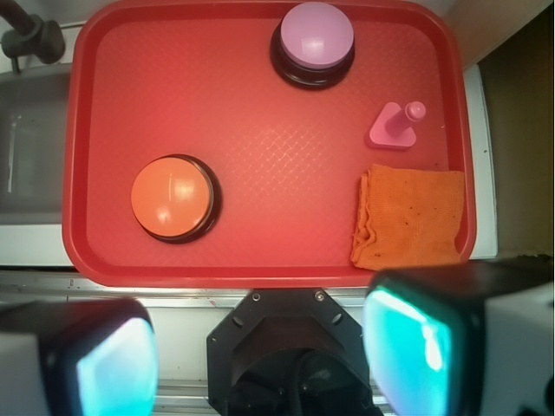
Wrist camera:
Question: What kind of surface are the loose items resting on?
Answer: A red textured tray

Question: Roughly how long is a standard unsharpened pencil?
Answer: A standard unsharpened pencil is about 19 centimetres long.

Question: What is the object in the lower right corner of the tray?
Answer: It is a folded orange cloth.

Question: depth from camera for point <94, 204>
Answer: 28.5 cm.

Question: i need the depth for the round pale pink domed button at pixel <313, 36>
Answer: 26.3 cm.

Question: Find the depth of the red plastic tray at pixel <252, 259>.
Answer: 28.4 cm.

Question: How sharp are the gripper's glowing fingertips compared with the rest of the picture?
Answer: Blurry and out of focus

